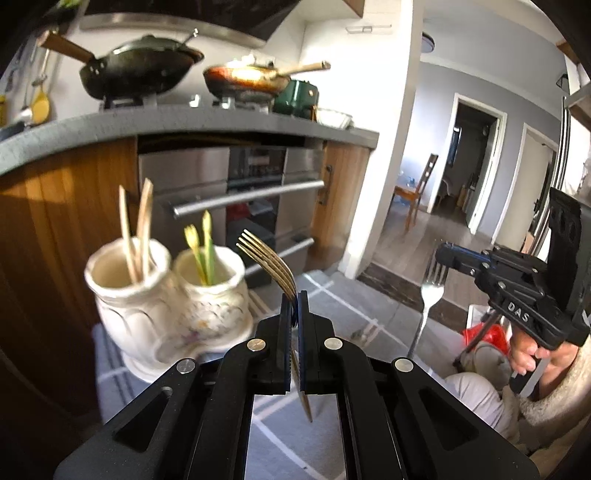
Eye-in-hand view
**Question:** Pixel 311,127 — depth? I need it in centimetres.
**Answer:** 57.3

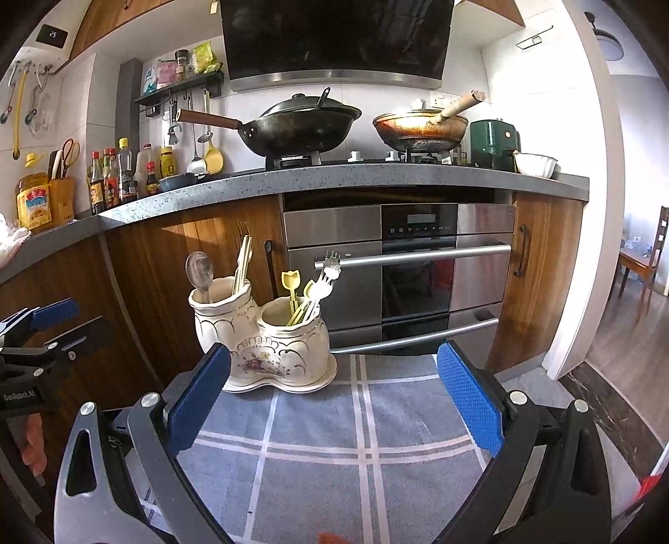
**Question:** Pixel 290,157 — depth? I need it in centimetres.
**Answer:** 73.4

